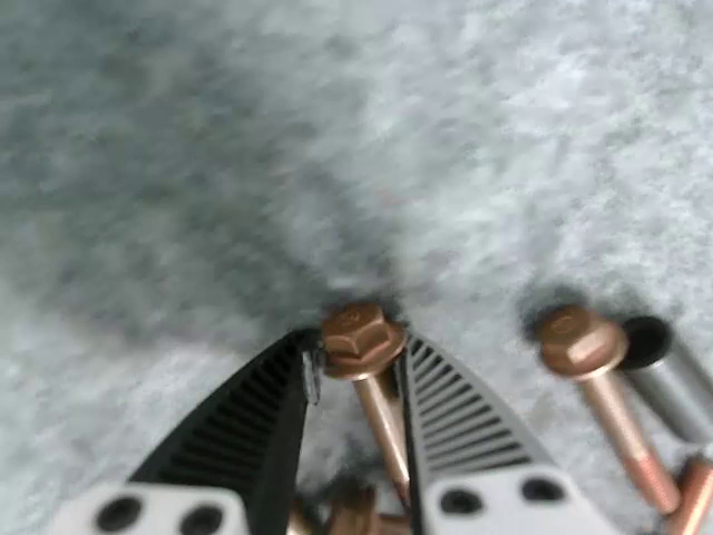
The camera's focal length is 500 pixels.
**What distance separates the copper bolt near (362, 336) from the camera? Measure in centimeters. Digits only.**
10.5

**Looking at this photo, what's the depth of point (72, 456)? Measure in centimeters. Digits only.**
11.5

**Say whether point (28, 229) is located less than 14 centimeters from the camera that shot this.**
yes

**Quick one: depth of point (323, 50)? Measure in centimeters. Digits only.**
10.0

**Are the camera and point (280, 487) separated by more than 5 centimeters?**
yes

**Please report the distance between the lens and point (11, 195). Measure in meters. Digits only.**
0.099

